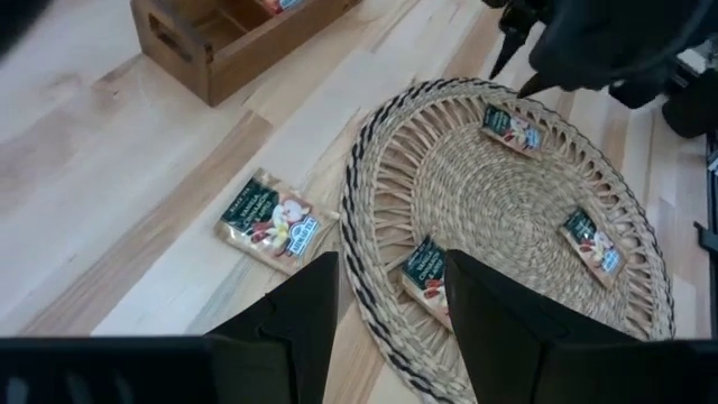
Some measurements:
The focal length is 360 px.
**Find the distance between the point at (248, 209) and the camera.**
Depth: 26.9 centimeters.

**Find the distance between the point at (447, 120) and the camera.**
Depth: 37.6 centimeters.

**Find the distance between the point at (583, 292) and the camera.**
Depth: 34.5 centimeters.

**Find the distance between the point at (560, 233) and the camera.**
Depth: 36.4 centimeters.

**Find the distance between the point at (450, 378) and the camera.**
Depth: 26.9 centimeters.

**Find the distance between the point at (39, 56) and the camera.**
Depth: 26.2 centimeters.

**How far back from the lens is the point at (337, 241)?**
28.4 centimeters.

